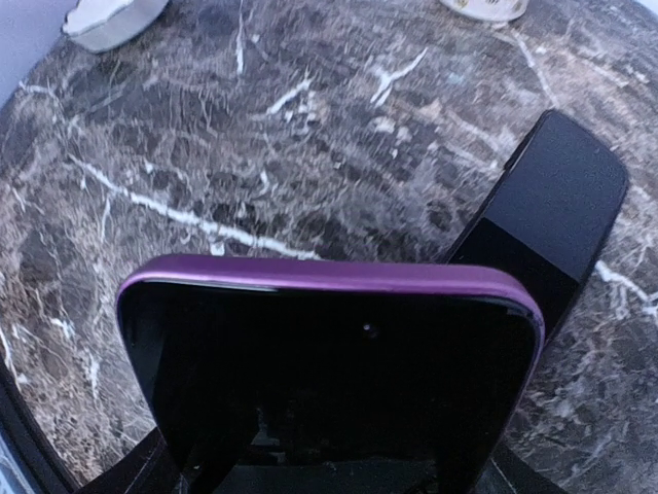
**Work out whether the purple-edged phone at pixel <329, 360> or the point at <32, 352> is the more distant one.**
the point at <32, 352>

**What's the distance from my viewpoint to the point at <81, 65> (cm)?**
30 cm

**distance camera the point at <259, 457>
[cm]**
7 cm

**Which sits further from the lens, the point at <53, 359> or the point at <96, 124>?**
the point at <96, 124>

